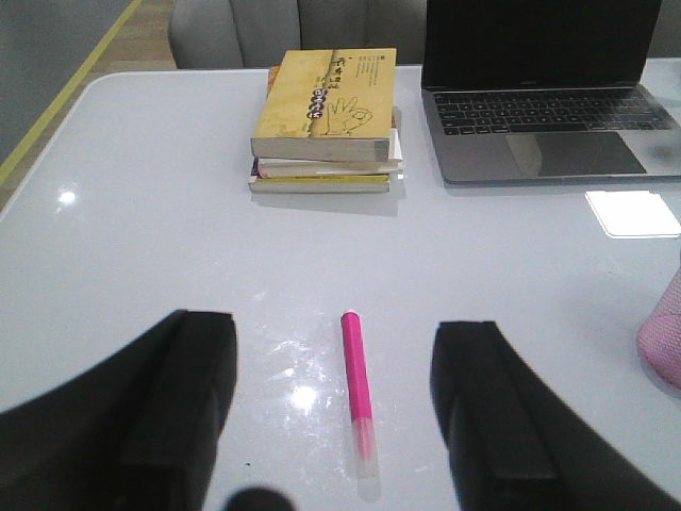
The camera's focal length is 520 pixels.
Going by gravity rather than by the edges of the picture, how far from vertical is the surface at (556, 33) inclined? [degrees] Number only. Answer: 8
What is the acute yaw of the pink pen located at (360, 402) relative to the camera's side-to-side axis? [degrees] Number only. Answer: 85
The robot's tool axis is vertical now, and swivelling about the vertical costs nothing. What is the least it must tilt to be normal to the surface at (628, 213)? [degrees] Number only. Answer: 0
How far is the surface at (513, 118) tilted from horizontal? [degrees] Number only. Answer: 0
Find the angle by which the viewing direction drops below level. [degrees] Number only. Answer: 46
